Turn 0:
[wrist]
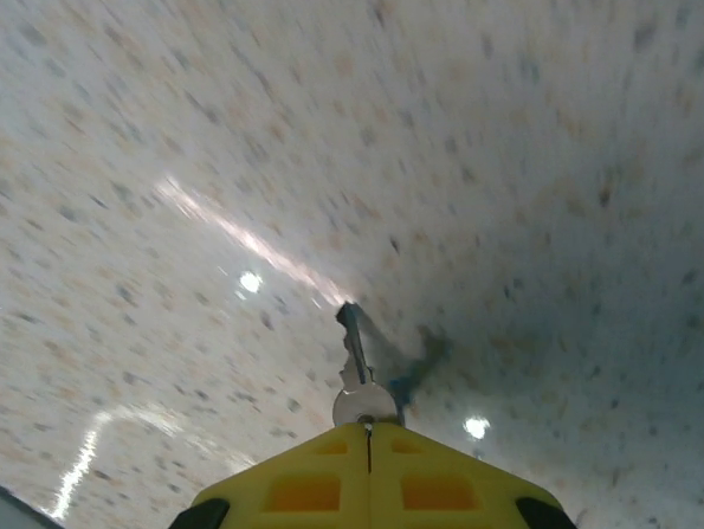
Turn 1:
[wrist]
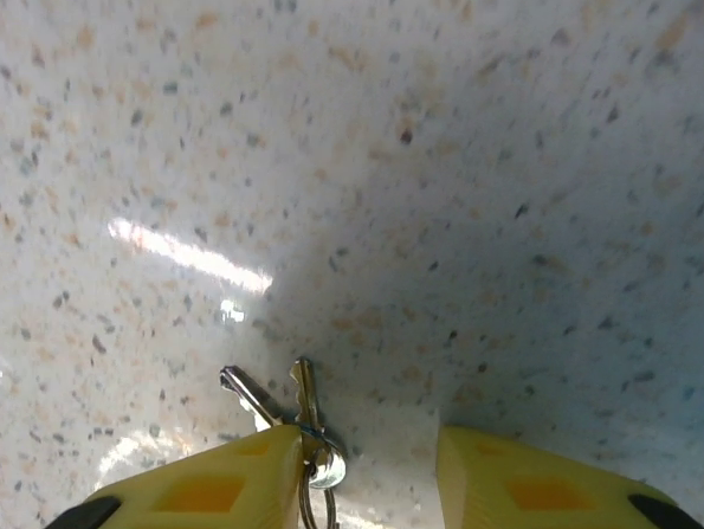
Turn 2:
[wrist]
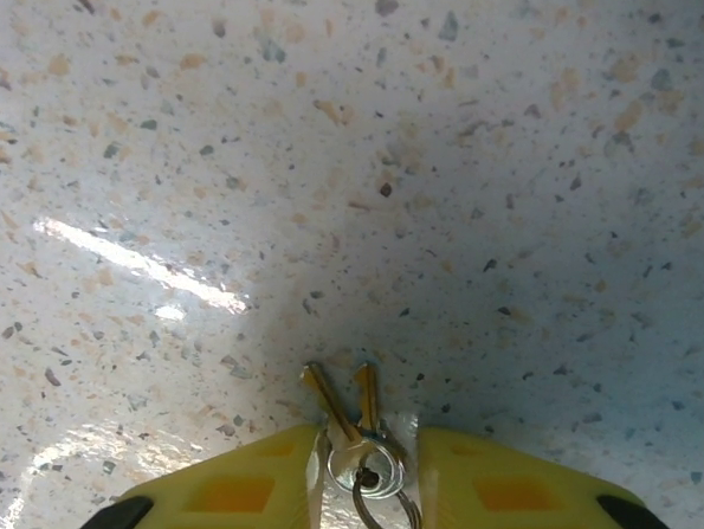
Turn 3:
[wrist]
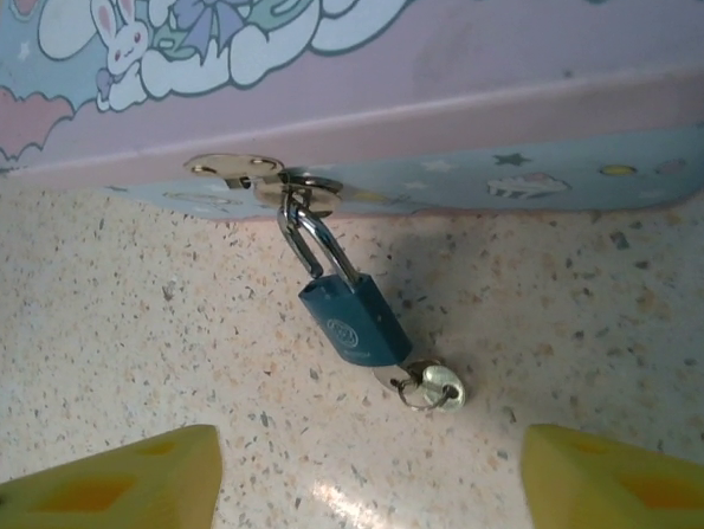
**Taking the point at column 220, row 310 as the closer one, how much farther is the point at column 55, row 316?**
roughly 63 mm

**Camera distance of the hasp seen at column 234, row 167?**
roughly 91 mm

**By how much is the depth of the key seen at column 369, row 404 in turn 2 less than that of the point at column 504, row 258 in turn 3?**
38 mm

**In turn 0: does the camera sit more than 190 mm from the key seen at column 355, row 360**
no

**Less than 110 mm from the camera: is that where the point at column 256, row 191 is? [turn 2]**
yes

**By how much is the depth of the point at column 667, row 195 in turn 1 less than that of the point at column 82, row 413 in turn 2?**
25 mm

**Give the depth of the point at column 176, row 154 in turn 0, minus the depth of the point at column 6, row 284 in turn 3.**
-171 mm

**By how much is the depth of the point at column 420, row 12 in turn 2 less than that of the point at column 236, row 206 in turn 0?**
35 mm

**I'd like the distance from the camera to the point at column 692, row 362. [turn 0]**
roughly 88 mm

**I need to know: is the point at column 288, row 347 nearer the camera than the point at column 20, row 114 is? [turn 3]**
no

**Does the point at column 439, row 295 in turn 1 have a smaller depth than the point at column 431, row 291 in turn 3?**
yes

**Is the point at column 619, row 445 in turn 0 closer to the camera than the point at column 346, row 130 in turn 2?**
no

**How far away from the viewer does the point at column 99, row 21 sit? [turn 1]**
roughly 76 mm

